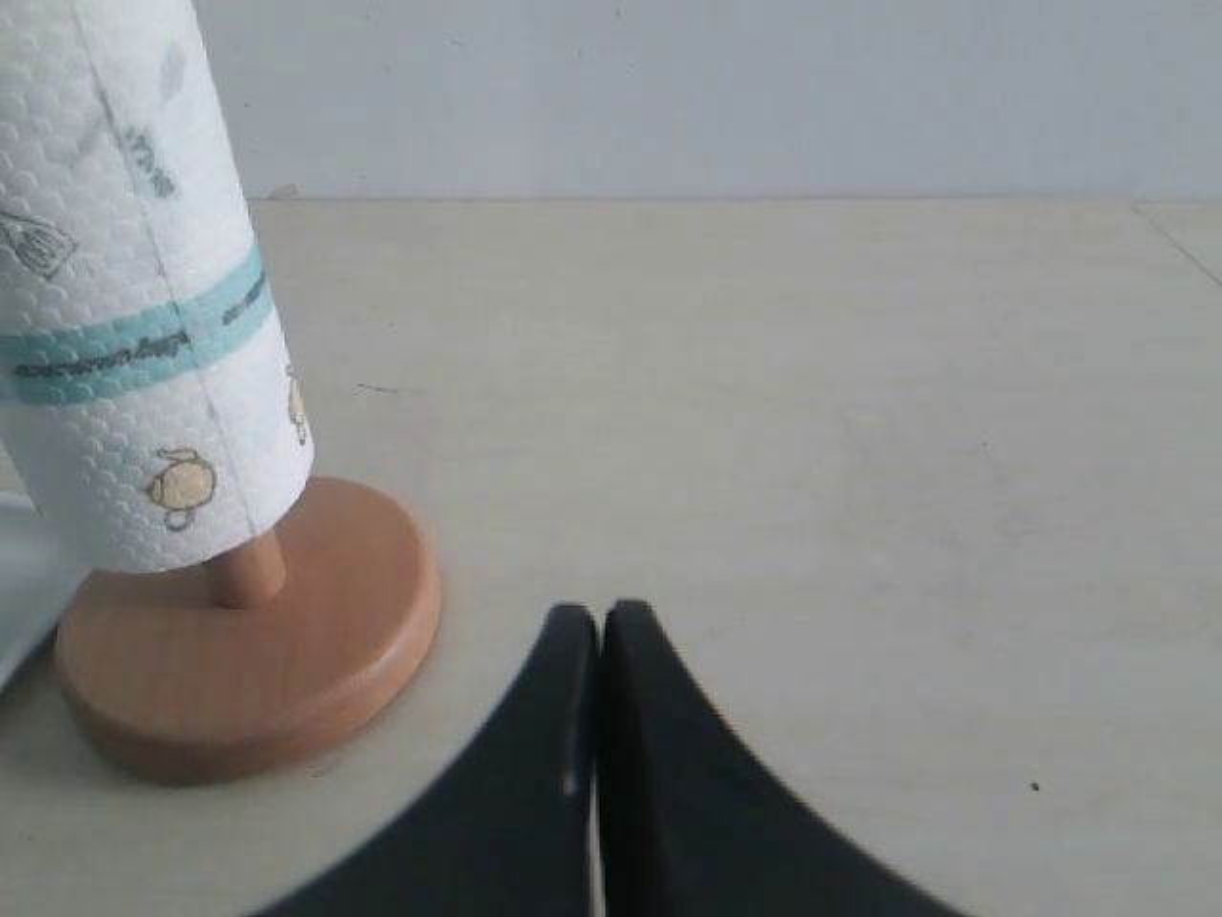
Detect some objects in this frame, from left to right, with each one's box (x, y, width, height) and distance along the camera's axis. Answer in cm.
- paper towel roll: [0, 0, 313, 571], 22.6 cm
- brown paper towel holder: [55, 478, 386, 307], 31.4 cm

